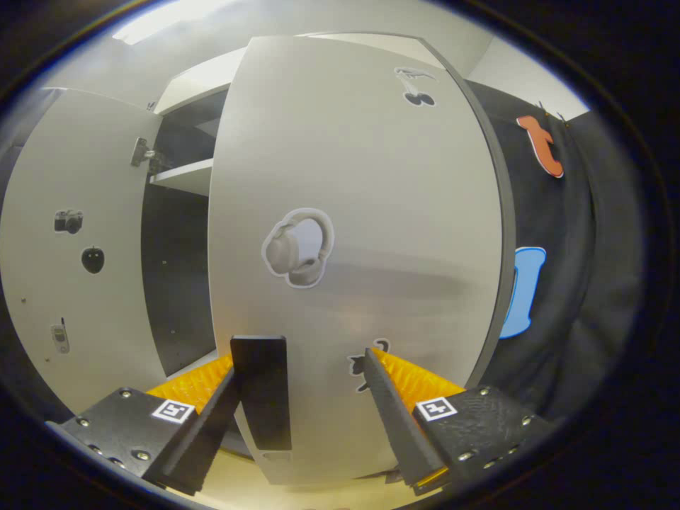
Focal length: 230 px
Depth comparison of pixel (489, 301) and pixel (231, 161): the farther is pixel (489, 301).
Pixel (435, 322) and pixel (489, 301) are three inches apart.
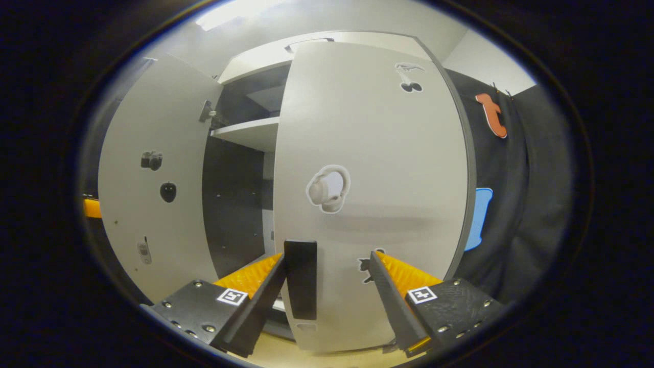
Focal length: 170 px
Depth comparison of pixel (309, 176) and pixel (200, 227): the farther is pixel (200, 227).
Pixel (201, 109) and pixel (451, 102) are twenty inches apart.
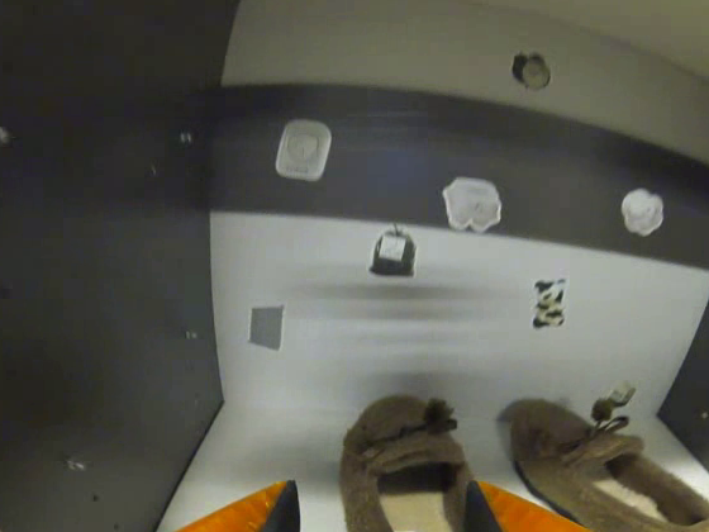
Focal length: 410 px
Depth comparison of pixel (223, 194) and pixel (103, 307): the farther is pixel (223, 194).
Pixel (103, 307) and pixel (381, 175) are eight inches apart.
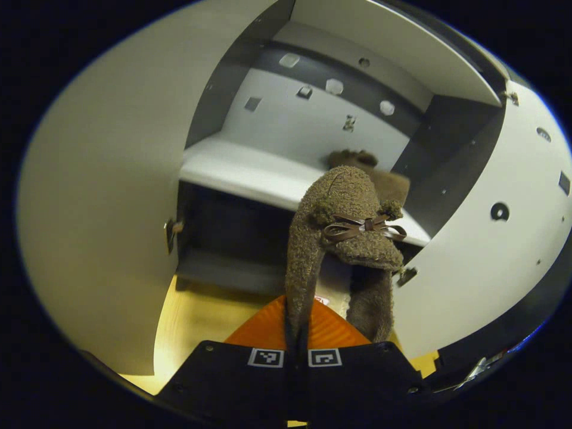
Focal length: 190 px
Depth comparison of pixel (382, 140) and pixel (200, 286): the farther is pixel (382, 140).
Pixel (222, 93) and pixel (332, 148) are twelve inches apart.
